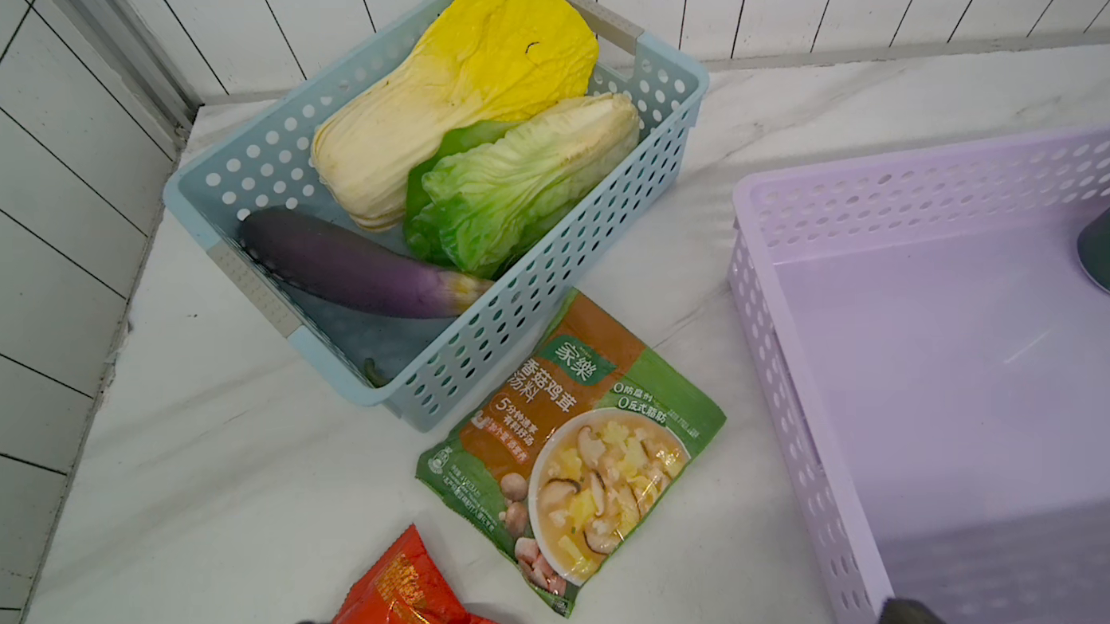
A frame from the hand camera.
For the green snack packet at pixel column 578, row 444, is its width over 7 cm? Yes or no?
yes
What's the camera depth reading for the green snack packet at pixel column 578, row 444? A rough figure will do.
32 cm
